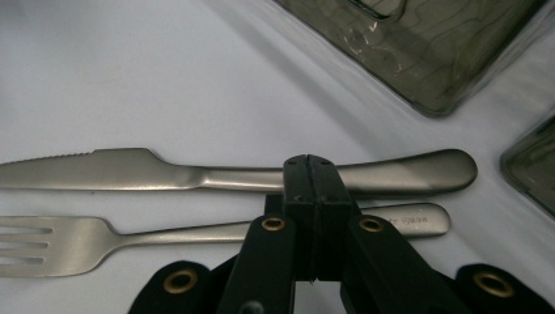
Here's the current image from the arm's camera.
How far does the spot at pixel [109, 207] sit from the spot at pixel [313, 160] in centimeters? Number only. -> 9.2
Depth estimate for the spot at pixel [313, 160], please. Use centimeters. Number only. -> 9.3
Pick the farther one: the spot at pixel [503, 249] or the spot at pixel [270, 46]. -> spot at pixel [270, 46]
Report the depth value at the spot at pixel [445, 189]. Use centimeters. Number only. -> 10.7
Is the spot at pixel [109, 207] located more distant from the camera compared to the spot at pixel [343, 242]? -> Yes
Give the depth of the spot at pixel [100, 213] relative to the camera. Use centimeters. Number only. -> 12.2
